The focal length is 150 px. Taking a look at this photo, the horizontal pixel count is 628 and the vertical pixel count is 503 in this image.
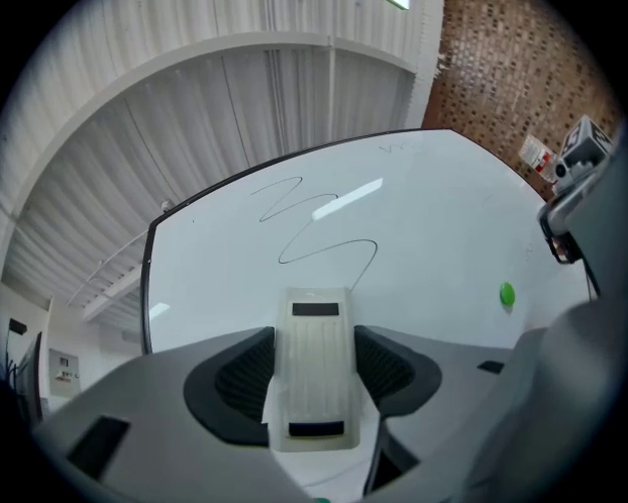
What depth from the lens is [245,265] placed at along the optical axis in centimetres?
16.6

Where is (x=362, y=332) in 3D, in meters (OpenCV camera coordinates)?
(0.034, 0.057, 0.097)

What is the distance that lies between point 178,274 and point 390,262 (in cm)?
26.8

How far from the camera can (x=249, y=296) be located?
0.483ft

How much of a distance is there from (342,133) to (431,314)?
2.109 m

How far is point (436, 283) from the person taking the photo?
0.136 m

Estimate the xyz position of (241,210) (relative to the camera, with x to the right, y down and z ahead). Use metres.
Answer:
(-0.108, -0.061, 0.211)

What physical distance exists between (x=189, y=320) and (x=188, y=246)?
4.32 inches

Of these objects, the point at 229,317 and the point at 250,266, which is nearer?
the point at 229,317

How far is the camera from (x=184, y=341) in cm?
12.3

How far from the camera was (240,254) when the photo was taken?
173 millimetres

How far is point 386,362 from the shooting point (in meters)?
0.071

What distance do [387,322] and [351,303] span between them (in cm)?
4.0

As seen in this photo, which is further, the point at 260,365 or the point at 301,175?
the point at 301,175

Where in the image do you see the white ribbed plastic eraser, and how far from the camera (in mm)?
[316, 377], 95 mm

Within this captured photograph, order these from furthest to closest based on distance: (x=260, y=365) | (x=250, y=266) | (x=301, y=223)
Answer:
1. (x=301, y=223)
2. (x=250, y=266)
3. (x=260, y=365)

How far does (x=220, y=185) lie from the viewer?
247mm

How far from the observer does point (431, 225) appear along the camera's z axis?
0.176m
